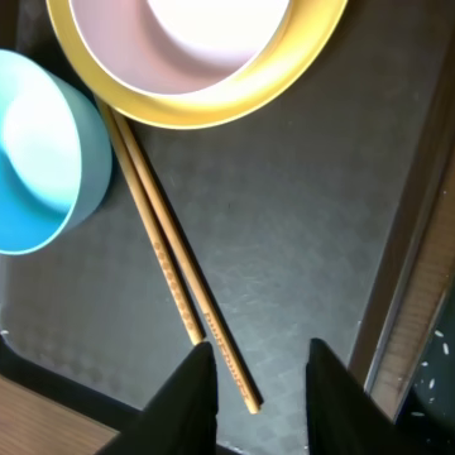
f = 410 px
Estimate the sideways and vertical offset of the plate at (212, 106) from the gripper's line of sight. Answer in meters.

Left 0.024 meters, then up 0.036 meters

What lateral offset do the fingertips have to make up to be aligned with the light blue bowl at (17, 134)? Answer in meters.

Left 0.170 meters

